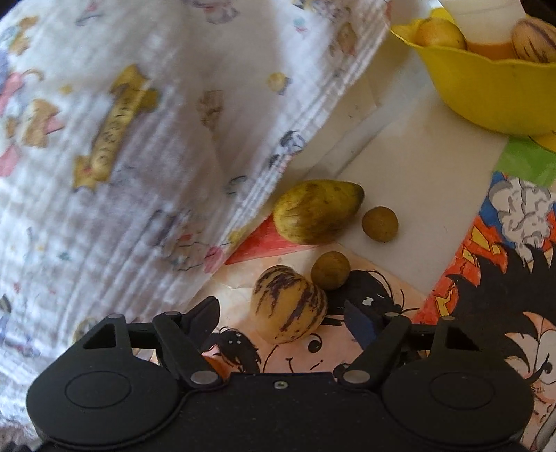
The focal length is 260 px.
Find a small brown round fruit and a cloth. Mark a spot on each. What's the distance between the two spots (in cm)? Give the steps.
Small brown round fruit: at (330, 269), depth ≈ 17.9 cm
Cloth: at (151, 124), depth ≈ 11.7 cm
Offset across the image ≈ 13.2 cm
Depth offset = 17.9 - 11.7 = 6.2 cm
Total distance = √(offset across the image² + depth offset²) = √(13.2² + 6.2²) = 14.6 cm
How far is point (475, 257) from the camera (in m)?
0.140
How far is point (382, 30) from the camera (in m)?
0.176
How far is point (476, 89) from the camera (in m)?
0.140
